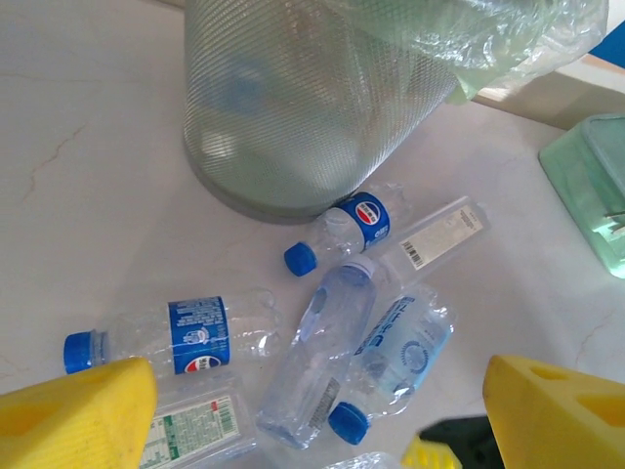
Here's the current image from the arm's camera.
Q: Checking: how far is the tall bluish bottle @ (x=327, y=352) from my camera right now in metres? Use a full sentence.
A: The tall bluish bottle @ (x=327, y=352) is at a depth of 0.330 meters.
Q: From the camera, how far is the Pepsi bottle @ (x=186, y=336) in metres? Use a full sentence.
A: From the lens, the Pepsi bottle @ (x=186, y=336) is about 0.280 meters away.
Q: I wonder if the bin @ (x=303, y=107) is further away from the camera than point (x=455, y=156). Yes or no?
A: No
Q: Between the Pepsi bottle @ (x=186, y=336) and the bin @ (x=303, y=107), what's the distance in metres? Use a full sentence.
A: The bin @ (x=303, y=107) lies at a distance from the Pepsi bottle @ (x=186, y=336) of about 0.183 meters.
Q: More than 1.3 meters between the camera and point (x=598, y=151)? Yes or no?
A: No
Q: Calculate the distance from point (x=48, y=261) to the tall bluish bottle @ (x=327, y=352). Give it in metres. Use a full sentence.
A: The distance of point (x=48, y=261) from the tall bluish bottle @ (x=327, y=352) is about 0.249 meters.
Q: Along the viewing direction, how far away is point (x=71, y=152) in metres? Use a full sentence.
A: In this image, the depth of point (x=71, y=152) is roughly 0.371 meters.
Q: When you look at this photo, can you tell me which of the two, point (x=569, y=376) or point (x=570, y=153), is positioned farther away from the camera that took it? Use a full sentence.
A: Checking point (x=569, y=376) against point (x=570, y=153), the farther from the camera turns out to be point (x=570, y=153).
